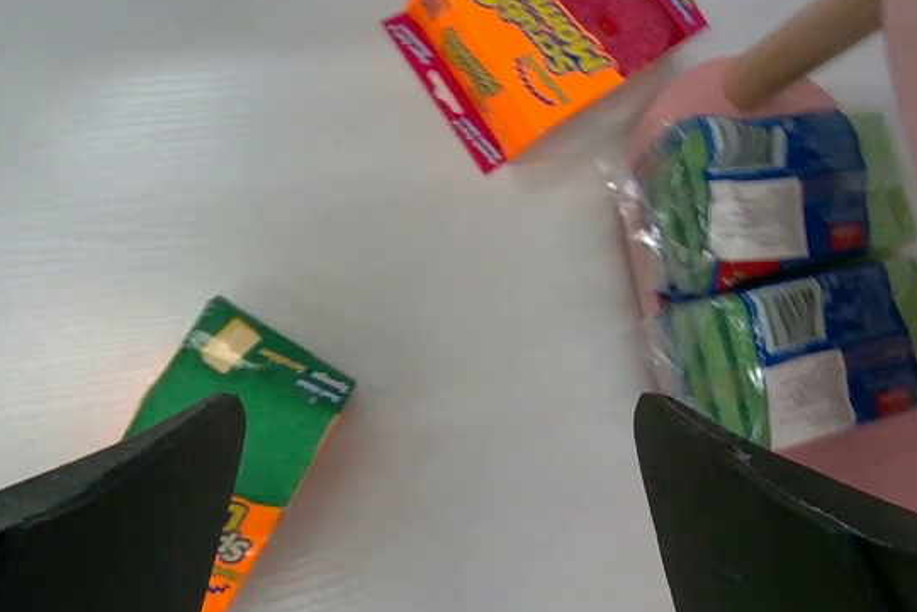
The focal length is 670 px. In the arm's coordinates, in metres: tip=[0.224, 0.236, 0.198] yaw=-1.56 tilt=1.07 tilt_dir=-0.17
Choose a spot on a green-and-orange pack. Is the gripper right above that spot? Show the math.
Green-and-orange pack: pixel (292, 393)
Spot straight below the gripper: (339, 421)
Gap right in the picture ≈ -0.020 m
Gap up in the picture ≈ 0.012 m
Picture right, in the arm's axes = (cos(yaw), sin(yaw)) = (cos(-1.56), sin(-1.56)) = (0.011, -1.000)
Picture up, in the arm's axes = (-sin(yaw), cos(yaw)) = (1.000, 0.011)
Move = gap right · picture right + gap up · picture up = -0.020 · (0.011, -1.000) + 0.012 · (1.000, 0.011) = (0.012, 0.020) m
New position = tip + move = (0.224, 0.236) + (0.012, 0.020) = (0.236, 0.256) m
Distance to move = √(0.012² + 0.020²) = 0.023 m
Lined up (within 0.02 m)? 0.023 ≥ 0.02, so no
